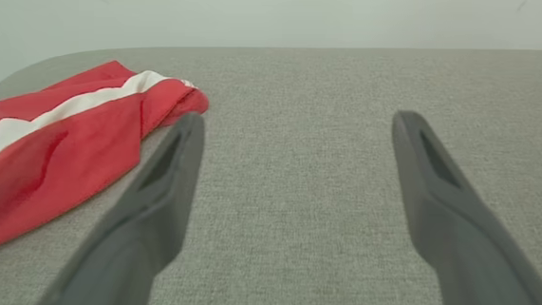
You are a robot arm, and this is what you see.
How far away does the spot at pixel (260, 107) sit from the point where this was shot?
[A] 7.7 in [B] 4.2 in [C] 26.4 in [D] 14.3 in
D
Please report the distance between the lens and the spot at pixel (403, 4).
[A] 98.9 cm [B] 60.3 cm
B
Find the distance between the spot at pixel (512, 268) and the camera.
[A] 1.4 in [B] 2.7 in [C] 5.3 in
B
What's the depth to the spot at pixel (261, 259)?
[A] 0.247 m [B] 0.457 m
A
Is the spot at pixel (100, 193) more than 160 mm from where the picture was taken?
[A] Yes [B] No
A
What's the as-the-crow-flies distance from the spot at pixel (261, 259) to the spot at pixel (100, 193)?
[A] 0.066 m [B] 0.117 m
B
